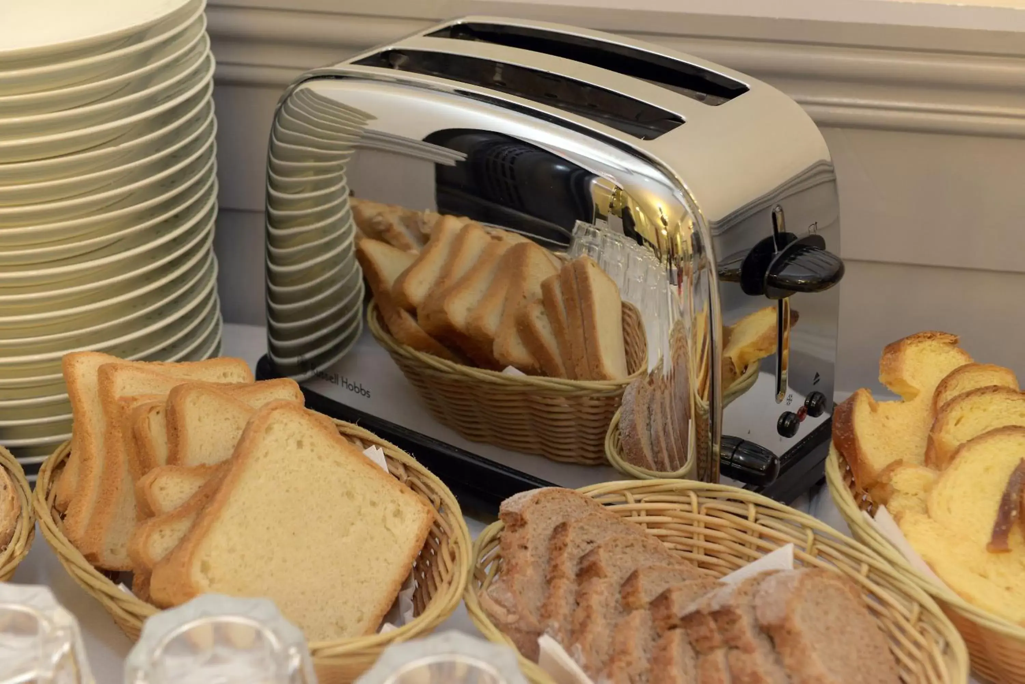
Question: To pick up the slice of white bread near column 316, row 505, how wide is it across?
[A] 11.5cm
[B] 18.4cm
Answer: [A]

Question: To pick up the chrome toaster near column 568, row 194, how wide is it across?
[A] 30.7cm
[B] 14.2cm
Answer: [A]

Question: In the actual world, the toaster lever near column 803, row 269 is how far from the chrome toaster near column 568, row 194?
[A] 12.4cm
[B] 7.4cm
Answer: [A]

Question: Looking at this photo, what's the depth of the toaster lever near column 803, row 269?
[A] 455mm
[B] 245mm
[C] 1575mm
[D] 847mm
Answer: [D]

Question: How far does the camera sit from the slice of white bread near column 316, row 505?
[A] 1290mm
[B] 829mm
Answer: [B]

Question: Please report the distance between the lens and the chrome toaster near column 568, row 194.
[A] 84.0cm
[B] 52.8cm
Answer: [A]

